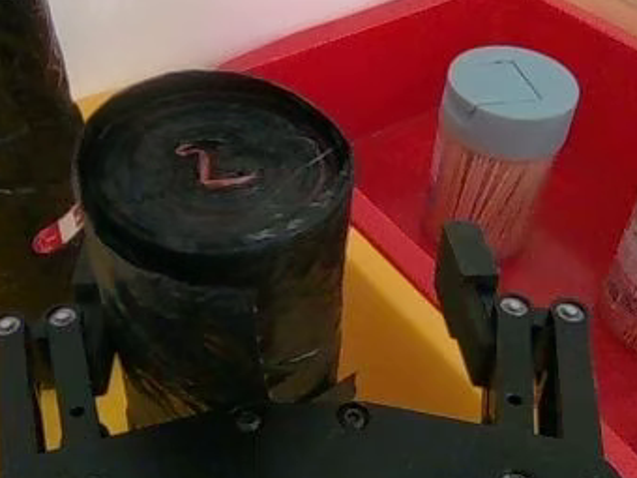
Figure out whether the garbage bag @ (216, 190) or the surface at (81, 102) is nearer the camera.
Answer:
The garbage bag @ (216, 190), it seems.
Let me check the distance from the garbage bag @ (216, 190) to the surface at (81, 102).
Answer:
The distance is about 19.3 cm.
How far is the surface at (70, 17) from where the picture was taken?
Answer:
27.2 cm or so.
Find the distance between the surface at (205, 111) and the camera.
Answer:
Estimated at 14.5 cm.
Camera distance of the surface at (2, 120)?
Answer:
Approximately 18.9 cm.
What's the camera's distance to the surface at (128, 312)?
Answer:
It's about 14.1 cm away.
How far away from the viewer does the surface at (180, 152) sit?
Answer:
About 14.0 cm.
